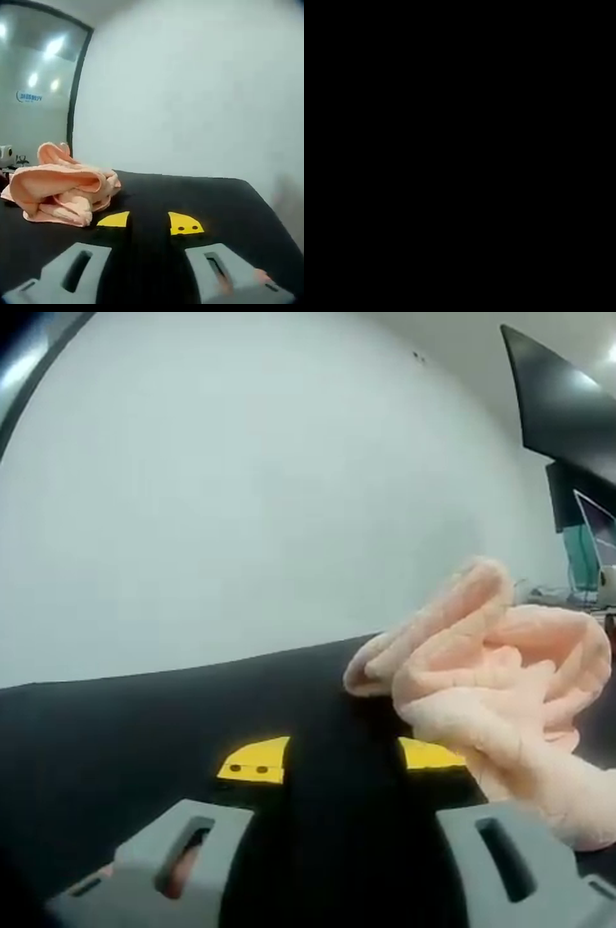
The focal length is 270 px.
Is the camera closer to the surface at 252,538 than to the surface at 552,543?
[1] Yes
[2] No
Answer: [1]
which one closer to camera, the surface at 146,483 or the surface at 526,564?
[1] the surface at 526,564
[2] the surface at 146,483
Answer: [2]
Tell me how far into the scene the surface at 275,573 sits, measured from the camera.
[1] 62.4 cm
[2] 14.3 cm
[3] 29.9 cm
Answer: [1]
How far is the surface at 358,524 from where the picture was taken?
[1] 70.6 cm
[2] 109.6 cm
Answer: [1]
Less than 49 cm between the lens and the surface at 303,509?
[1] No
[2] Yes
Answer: [1]
